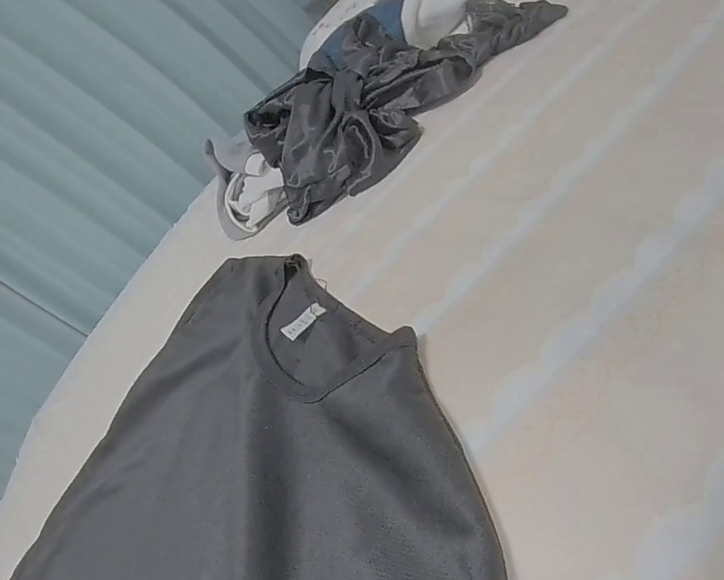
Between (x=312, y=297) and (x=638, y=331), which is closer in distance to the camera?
(x=638, y=331)

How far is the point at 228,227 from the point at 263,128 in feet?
0.478

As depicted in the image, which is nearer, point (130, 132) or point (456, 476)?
point (456, 476)

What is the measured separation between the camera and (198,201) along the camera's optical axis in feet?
3.975

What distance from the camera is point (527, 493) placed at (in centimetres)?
12.9

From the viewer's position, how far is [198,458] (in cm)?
27.3

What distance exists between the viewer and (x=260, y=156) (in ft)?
1.648

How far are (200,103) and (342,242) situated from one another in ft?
4.777

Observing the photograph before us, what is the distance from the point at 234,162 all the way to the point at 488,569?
0.523 m

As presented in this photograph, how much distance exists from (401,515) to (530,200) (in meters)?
0.181

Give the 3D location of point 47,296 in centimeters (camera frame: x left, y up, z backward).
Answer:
(123.7, 4.6, -145.5)

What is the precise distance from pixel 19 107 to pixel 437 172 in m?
1.654

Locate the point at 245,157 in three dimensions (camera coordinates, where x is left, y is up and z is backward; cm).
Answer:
(13.5, 16.4, -51.5)

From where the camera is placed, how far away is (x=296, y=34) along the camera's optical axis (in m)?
1.595

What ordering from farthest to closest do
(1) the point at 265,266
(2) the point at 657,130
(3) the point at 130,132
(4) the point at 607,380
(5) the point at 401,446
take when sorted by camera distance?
(3) the point at 130,132 > (1) the point at 265,266 > (2) the point at 657,130 > (5) the point at 401,446 > (4) the point at 607,380

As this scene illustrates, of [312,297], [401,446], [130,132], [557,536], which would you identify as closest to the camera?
[557,536]

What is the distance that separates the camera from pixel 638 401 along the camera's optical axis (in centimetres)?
12.8

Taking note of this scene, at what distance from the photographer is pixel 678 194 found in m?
0.175

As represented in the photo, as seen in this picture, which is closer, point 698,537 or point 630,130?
point 698,537

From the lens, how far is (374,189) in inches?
15.13

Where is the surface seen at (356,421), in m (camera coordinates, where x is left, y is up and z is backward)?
(0.002, -0.063, -0.200)

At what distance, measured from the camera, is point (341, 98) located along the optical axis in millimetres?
417

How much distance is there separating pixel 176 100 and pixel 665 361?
1712mm
